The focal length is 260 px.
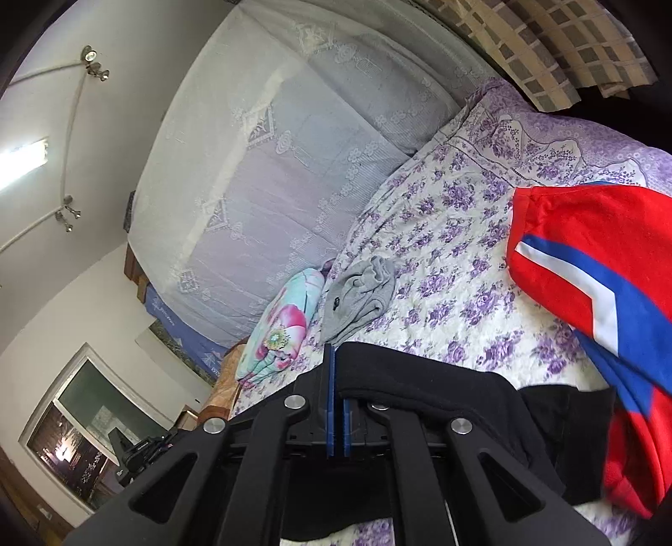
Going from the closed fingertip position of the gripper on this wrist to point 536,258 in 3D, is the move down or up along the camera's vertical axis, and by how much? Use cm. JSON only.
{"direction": "up", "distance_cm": 7.1}

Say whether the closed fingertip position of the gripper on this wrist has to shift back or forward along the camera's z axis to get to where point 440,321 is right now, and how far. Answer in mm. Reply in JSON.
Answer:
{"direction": "forward", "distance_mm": 266}

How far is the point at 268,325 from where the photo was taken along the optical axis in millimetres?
957

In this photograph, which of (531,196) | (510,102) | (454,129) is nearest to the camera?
(531,196)

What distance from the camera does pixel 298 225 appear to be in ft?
3.232

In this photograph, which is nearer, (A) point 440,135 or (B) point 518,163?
(B) point 518,163

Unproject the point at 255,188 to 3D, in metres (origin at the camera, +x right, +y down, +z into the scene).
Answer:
(-0.324, -0.388, 0.934)

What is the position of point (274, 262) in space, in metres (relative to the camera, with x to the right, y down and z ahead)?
(-0.273, -0.106, 1.100)

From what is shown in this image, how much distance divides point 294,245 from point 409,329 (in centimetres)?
70.3

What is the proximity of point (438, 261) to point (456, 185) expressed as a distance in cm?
22.3

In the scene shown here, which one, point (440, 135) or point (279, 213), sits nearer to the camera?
point (440, 135)

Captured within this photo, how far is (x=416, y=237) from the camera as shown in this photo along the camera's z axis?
661 millimetres

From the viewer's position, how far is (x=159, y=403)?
150.8 cm

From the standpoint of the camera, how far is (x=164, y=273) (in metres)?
1.255

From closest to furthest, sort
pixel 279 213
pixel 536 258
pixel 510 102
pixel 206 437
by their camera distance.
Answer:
pixel 206 437 < pixel 536 258 < pixel 510 102 < pixel 279 213

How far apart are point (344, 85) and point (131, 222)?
4.918 ft

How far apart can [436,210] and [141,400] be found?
7.305 ft

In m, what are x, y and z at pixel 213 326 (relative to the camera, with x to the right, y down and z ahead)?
(-0.740, 0.236, 1.401)

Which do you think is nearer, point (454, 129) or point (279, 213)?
point (454, 129)

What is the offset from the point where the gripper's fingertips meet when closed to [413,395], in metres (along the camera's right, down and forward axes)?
(0.023, -0.001, -0.053)

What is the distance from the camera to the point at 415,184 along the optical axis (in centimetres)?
68.0

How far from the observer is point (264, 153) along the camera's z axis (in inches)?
33.13

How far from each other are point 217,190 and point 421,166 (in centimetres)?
81.7

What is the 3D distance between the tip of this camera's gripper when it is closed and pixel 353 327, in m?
0.494

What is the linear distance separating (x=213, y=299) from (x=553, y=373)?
4.619 feet

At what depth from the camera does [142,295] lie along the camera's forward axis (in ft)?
5.564

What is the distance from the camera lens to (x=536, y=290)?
235 mm
